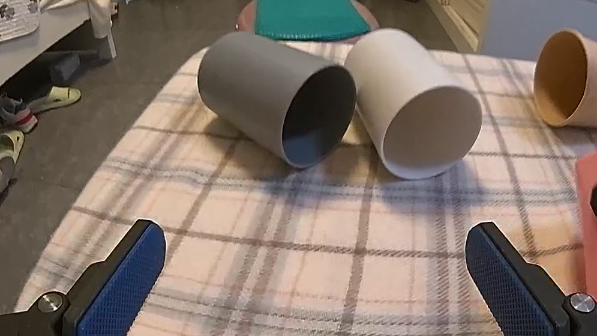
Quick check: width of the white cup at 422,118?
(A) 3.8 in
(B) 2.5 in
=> (B) 2.5 in
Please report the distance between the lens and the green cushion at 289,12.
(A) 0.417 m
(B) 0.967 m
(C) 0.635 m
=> (C) 0.635 m
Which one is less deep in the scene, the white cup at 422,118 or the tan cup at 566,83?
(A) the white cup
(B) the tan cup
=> (A) the white cup
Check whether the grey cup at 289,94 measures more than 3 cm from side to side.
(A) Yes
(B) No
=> (A) Yes
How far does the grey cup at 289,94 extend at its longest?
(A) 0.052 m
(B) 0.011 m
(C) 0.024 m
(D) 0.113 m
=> (D) 0.113 m
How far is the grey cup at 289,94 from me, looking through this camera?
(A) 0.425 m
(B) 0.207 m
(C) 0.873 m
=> (B) 0.207 m
